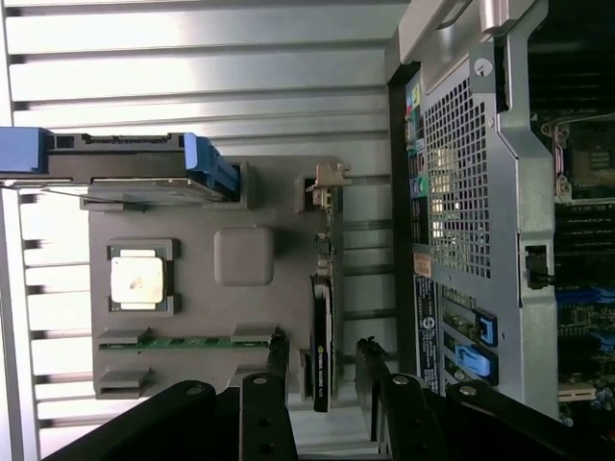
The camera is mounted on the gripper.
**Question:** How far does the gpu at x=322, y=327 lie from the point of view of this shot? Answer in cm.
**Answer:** 25.5

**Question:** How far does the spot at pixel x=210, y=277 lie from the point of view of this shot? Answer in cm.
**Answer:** 32.8

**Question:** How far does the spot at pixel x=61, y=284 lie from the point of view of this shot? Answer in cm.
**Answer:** 33.1

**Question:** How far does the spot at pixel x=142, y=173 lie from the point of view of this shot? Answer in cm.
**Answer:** 17.5

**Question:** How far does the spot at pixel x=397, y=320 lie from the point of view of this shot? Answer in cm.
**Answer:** 32.3

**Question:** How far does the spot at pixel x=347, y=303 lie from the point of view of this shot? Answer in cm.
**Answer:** 33.9

